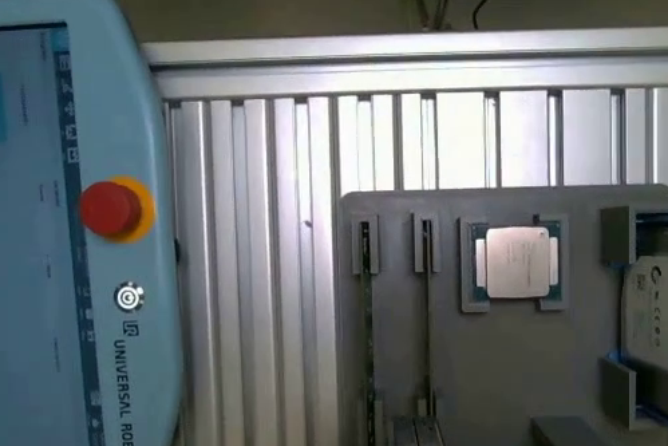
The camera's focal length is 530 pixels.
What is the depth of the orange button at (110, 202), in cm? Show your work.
Physical span ≈ 2.9 cm
Edges: (110, 181), (110, 236)
Span in the image = 236 − 181 = 55 px
Distance from the camera = focal length × physical span ÷ span in the image = 530 × 2.9 ÷ 55 = 27.9 cm
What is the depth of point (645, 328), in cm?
29.2
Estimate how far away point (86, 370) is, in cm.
30.4
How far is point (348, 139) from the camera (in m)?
0.33
